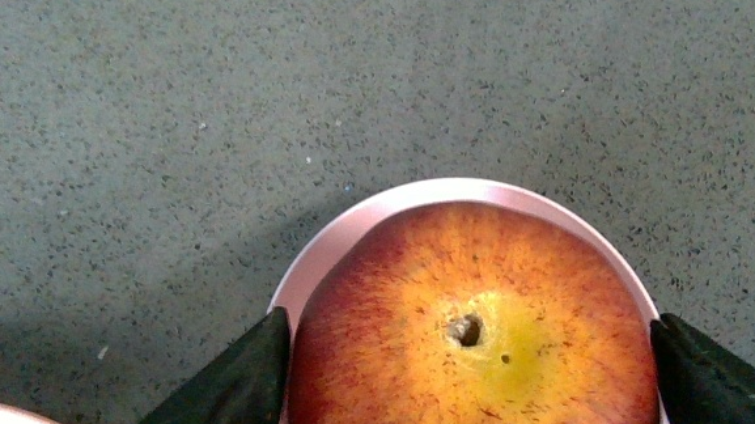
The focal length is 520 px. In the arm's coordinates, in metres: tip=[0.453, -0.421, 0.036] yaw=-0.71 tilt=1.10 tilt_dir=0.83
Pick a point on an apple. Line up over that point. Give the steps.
Apple: at (473, 382)
Where the gripper would land: (463, 329)
Gap right in the picture ≈ -0.002 m
Gap up in the picture ≈ -0.014 m
Picture right, in the arm's axes = (cos(yaw), sin(yaw)) = (cos(-0.71), sin(-0.71)) = (0.758, -0.652)
Picture up, in the arm's axes = (-sin(yaw), cos(yaw)) = (0.652, 0.758)
Move = gap right × picture right + gap up × picture up = -0.002 × (0.758, -0.652) + (-0.014) × (0.652, 0.758) = (-0.011, -0.009) m
Goal = tip + move = (0.453, -0.421) + (-0.011, -0.009) = (0.442, -0.430) m
Distance to move = √((-0.011)² + (-0.009)²) = 0.014 m
Lined up already (within 0.02 m)? 0.014 < 0.02, so yes
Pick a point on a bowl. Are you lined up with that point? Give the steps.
Bowl: at (338, 237)
Where the gripper would land: (463, 329)
Gap right in the picture ≈ -0.031 m
Gap up in the picture ≈ 0.047 m
Picture right, in the arm's axes = (cos(yaw), sin(yaw)) = (cos(-0.71), sin(-0.71)) = (0.758, -0.652)
Picture up, in the arm's axes = (-sin(yaw), cos(yaw)) = (0.652, 0.758)
Move = gap right × picture right + gap up × picture up = -0.031 × (0.758, -0.652) + 0.047 × (0.652, 0.758) = (0.007, 0.056) m
Goal = tip + move = (0.453, -0.421) + (0.007, 0.056) = (0.460, -0.365) m
Distance to move = √(0.007² + 0.056²) = 0.056 m
Lined up (within 0.02 m)? 0.056 ≥ 0.02, so no
